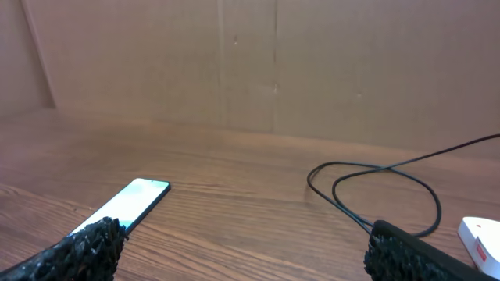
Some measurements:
Operator: From the fingertips, how far forward (along the gripper axis) is the phone?
A) 6 centimetres B) 12 centimetres C) 24 centimetres D) 3 centimetres
Robot: C) 24 centimetres
Operator: From the fingertips, how far forward (along the gripper axis) is the white adapter?
A) 7 centimetres B) 3 centimetres C) 34 centimetres D) 16 centimetres
Robot: D) 16 centimetres
Operator: My fingers vs the phone: how far apart, left to right?
A) right: 19 centimetres B) left: 19 centimetres
Robot: B) left: 19 centimetres
Operator: Sideways move to line up with the white adapter, please.
A) right: 28 centimetres B) left: 28 centimetres
Robot: A) right: 28 centimetres
